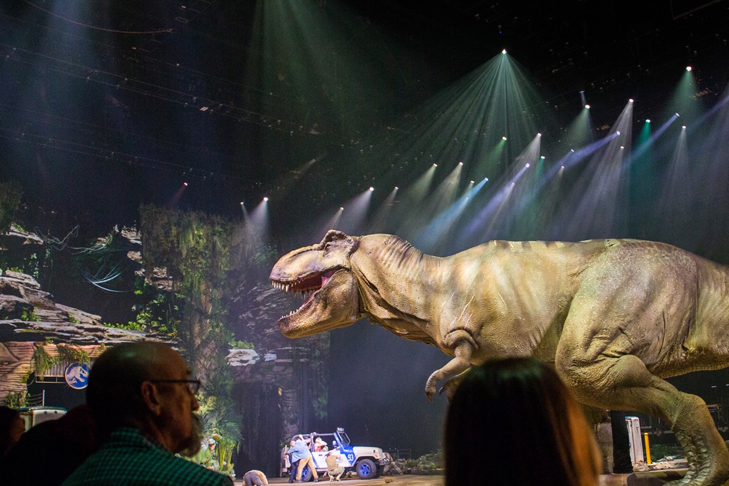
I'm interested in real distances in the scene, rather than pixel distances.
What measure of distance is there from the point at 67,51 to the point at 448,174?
7.71 meters

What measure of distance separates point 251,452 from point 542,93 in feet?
32.4

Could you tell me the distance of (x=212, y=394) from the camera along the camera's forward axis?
1597 centimetres

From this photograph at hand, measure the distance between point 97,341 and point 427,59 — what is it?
27.0 ft

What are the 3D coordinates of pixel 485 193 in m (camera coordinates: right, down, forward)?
(2.71, -1.10, 16.12)

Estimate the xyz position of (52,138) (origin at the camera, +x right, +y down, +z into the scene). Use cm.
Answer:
(-568, -190, 1410)

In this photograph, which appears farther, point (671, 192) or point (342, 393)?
point (342, 393)

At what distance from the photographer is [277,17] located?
1129 centimetres

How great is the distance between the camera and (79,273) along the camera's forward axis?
48.4 ft

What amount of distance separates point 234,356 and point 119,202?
414 cm

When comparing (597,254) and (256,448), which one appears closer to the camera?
(597,254)

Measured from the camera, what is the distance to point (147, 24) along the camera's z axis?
36.8 feet

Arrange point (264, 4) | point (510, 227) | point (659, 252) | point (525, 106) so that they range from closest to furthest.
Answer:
point (659, 252) < point (264, 4) < point (525, 106) < point (510, 227)

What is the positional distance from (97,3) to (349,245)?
23.1 feet

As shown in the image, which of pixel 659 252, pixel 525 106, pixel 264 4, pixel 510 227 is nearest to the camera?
pixel 659 252

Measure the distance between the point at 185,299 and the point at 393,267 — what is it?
11571 mm

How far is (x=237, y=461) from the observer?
16214 mm

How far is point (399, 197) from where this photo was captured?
56.1 feet

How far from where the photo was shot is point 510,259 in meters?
4.95

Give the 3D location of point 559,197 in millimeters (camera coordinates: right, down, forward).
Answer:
(4205, -968, 15508)

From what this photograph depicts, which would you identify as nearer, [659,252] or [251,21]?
[659,252]

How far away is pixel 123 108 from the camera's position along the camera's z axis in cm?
1392

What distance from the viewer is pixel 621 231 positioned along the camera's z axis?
14.9 metres
